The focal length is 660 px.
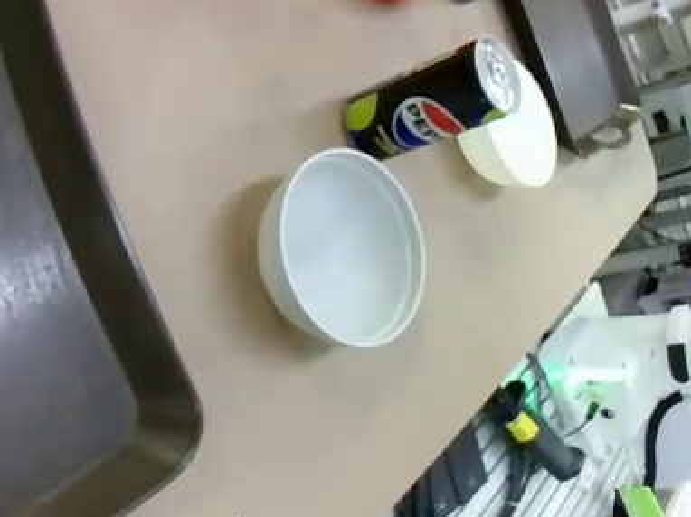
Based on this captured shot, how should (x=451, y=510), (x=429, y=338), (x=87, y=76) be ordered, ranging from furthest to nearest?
(x=451, y=510)
(x=429, y=338)
(x=87, y=76)

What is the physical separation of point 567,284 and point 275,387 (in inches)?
15.38

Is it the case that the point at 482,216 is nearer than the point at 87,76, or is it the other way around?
the point at 87,76

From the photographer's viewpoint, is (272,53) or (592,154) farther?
(592,154)

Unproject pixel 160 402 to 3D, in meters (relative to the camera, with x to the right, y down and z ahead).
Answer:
(-0.094, 0.072, 0.318)

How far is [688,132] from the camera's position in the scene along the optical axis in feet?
7.45

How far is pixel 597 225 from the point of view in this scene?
2.436 ft

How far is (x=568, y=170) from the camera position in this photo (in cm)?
71.1

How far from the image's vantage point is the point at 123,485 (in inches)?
11.32

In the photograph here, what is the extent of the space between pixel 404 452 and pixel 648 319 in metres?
0.60

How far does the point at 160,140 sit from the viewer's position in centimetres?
35.9

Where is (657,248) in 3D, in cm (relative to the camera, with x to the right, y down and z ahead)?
(148.2, -5.3, 288.4)

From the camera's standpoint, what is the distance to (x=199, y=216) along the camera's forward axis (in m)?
0.37

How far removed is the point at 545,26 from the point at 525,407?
0.47m

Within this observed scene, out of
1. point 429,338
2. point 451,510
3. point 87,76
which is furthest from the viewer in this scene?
point 451,510

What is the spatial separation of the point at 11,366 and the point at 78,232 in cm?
7.2

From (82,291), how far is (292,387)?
14.8cm

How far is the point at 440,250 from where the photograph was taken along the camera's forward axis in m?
0.52

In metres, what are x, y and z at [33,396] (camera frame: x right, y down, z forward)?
(-0.147, 0.063, 0.279)

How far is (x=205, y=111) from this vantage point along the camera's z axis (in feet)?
1.27

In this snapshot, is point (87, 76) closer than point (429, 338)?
Yes

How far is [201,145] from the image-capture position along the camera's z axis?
0.38 m
